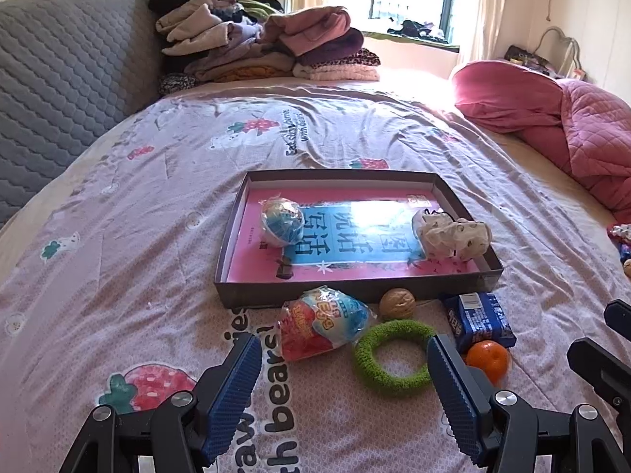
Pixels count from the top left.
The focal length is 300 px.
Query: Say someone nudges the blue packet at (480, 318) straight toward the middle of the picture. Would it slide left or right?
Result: left
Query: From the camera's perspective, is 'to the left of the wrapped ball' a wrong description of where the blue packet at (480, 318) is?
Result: yes
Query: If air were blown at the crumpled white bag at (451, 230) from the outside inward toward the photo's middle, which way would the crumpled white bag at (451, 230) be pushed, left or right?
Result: left
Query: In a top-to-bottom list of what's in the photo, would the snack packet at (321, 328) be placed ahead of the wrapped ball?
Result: no
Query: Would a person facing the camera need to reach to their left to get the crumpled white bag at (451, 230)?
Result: yes
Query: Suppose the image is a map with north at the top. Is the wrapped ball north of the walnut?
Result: yes
